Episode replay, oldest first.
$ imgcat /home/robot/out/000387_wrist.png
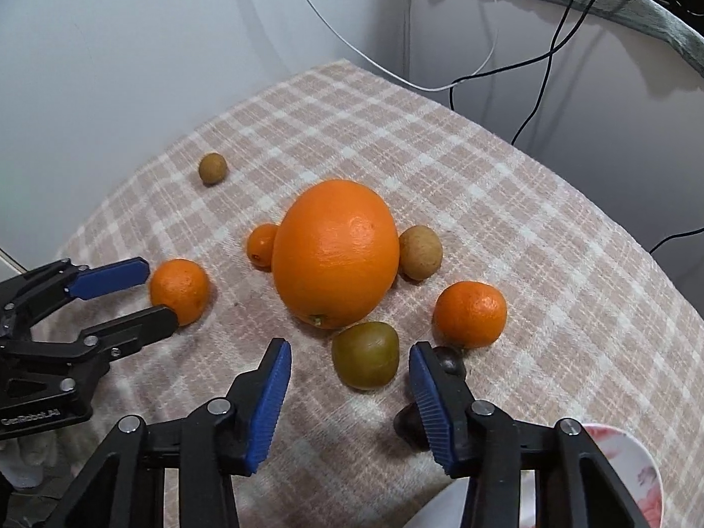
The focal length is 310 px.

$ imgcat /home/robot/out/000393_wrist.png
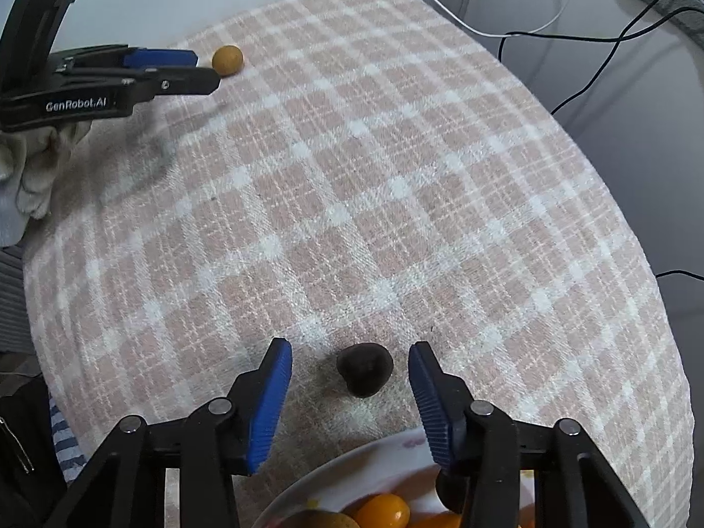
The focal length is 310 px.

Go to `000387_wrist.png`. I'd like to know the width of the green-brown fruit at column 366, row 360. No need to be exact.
It's about 3 centimeters across.
